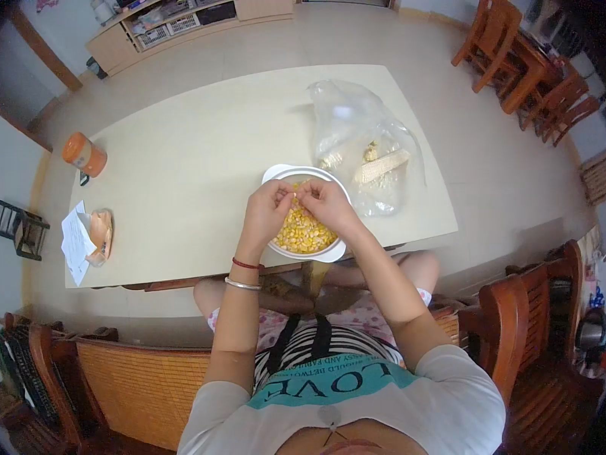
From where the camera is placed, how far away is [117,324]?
788mm

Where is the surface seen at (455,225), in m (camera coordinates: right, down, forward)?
(0.384, -0.008, 0.494)

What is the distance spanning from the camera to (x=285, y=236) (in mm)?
434

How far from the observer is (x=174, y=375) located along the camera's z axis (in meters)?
0.555

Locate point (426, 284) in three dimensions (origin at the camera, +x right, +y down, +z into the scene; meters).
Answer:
(0.352, 0.157, 0.576)

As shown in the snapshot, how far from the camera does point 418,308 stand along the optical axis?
0.338 meters

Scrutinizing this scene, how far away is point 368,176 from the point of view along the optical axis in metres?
0.504

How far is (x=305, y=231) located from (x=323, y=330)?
0.621 ft

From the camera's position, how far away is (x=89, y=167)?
499 millimetres

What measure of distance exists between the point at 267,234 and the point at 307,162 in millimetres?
271

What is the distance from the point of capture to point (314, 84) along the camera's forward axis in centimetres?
39.9

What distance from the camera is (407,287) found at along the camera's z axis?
13.56 inches

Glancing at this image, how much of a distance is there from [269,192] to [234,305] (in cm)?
18.6

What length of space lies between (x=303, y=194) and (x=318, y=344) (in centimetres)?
26.0

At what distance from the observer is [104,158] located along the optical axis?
537 millimetres

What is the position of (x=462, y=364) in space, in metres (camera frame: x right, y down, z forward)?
(0.205, 0.167, 0.202)
